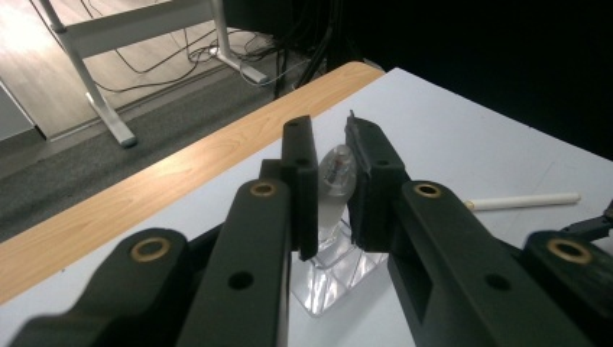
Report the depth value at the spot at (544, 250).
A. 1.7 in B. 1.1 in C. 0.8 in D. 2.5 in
D
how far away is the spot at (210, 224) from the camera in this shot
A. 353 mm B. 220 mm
A
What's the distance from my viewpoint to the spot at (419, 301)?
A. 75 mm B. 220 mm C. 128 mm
A
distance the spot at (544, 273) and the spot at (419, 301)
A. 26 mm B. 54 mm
A
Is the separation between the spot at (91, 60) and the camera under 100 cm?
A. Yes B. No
B
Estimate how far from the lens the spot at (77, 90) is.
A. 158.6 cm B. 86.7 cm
A
